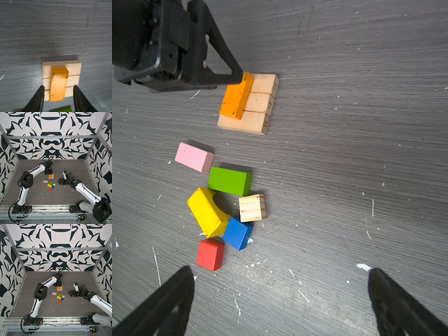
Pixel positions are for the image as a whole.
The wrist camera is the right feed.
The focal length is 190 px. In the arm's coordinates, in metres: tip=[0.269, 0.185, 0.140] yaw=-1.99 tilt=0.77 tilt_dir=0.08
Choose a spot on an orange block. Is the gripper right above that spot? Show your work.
Orange block: pixel (235, 96)
Spot straight below the gripper: (327, 239)
Gap right in the image ~ -0.105 m
Gap up in the image ~ 0.168 m
Image right, in the arm's axes = (cos(yaw), sin(yaw)) = (cos(-1.99), sin(-1.99)) = (-0.407, -0.913)
Image up, in the arm's axes = (-sin(yaw), cos(yaw)) = (0.913, -0.407)
Move = gap right * image right + gap up * image up = -0.105 * (-0.407, -0.913) + 0.168 * (0.913, -0.407) = (0.196, 0.027) m
New position = tip + move = (0.269, 0.185) + (0.196, 0.027) = (0.465, 0.212) m
Length of the move = sqrt(0.196**2 + 0.027**2) = 0.198 m
Lined up (within 0.02 m)? 0.198 >= 0.02, so no
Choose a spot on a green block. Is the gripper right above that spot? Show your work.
Green block: pixel (230, 180)
Spot straight below the gripper: (327, 239)
Gap right in the image ~ -0.121 m
Gap up in the image ~ 0.067 m
Image right, in the arm's axes = (cos(yaw), sin(yaw)) = (cos(-1.99), sin(-1.99)) = (-0.407, -0.913)
Image up, in the arm's axes = (-sin(yaw), cos(yaw)) = (0.913, -0.407)
Move = gap right * image right + gap up * image up = -0.121 * (-0.407, -0.913) + 0.067 * (0.913, -0.407) = (0.110, 0.083) m
New position = tip + move = (0.269, 0.185) + (0.110, 0.083) = (0.379, 0.268) m
Length of the move = sqrt(0.110**2 + 0.083**2) = 0.138 m
Lined up (within 0.02 m)? 0.138 >= 0.02, so no
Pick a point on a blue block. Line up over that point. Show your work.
Blue block: pixel (237, 232)
Spot straight below the gripper: (327, 239)
Gap right in the image ~ -0.106 m
Gap up in the image ~ 0.005 m
Image right, in the arm's axes = (cos(yaw), sin(yaw)) = (cos(-1.99), sin(-1.99)) = (-0.407, -0.913)
Image up, in the arm's axes = (-sin(yaw), cos(yaw)) = (0.913, -0.407)
Move = gap right * image right + gap up * image up = -0.106 * (-0.407, -0.913) + 0.005 * (0.913, -0.407) = (0.048, 0.095) m
New position = tip + move = (0.269, 0.185) + (0.048, 0.095) = (0.317, 0.280) m
Length of the move = sqrt(0.048**2 + 0.095**2) = 0.106 m
Lined up to begin with (within 0.02 m)? 0.106 >= 0.02, so no
